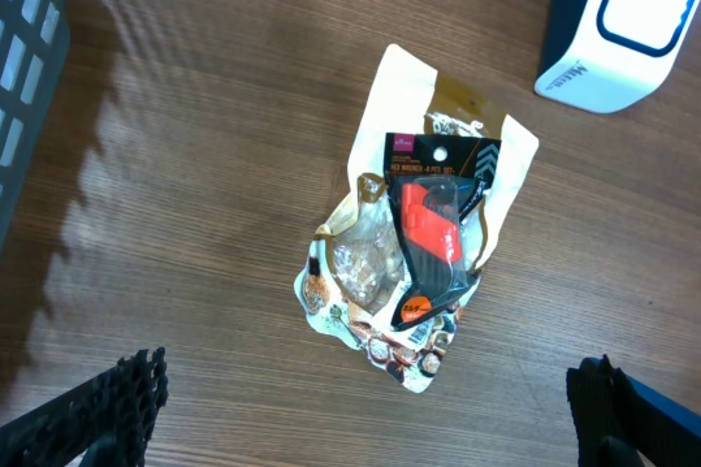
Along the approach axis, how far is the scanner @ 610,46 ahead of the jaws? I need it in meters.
0.267

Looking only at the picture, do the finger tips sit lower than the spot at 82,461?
no

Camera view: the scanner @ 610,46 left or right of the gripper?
right

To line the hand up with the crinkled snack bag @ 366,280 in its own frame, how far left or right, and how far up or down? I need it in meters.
0.002 to the right, 0.083 down

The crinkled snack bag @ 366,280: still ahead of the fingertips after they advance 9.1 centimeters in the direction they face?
yes

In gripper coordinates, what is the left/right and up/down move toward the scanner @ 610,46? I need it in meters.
0.182 to the right, 0.061 up

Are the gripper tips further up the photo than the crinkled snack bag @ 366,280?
no

